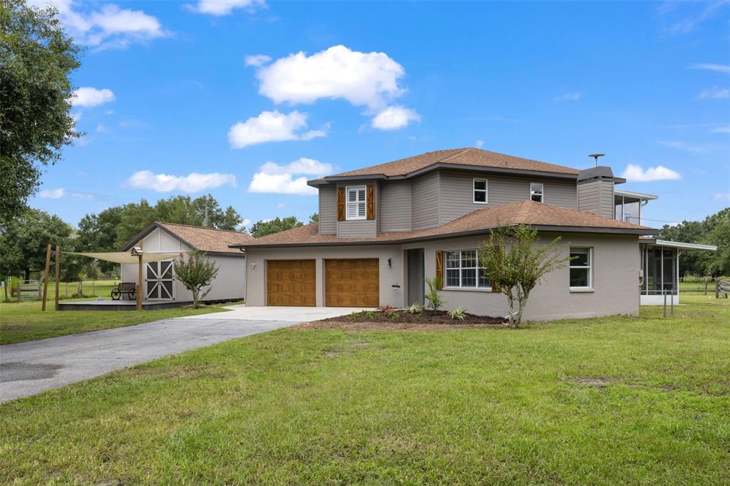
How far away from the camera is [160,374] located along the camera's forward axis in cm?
703

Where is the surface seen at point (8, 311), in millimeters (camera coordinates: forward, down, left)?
(21297, 3051, 15960)

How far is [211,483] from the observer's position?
11.7ft

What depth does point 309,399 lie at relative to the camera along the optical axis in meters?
5.49

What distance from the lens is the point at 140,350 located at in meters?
9.32

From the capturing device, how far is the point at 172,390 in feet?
19.8

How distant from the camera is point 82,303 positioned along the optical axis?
2205 cm

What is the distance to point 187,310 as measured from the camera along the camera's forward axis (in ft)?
65.1

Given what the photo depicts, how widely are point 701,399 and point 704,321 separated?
9.97 meters

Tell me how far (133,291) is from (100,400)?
20.0 meters

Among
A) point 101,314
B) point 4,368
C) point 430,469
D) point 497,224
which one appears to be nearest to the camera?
point 430,469

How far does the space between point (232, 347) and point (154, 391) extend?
3.27 metres

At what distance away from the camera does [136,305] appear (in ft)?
67.6

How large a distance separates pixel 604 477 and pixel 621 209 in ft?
81.6

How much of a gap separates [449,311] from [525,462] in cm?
1229

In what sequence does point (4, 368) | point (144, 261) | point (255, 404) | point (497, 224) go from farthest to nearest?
point (144, 261), point (497, 224), point (4, 368), point (255, 404)

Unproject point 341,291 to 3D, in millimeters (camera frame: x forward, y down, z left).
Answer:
(20406, 2067, 1026)

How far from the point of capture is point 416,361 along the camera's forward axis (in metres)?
7.54

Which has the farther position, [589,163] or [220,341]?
[589,163]

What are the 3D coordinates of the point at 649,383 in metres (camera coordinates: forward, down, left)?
(6.00, 1.78, -3.59)

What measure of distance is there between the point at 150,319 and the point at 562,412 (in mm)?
14503

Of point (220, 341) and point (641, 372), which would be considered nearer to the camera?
point (641, 372)

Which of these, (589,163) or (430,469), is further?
(589,163)
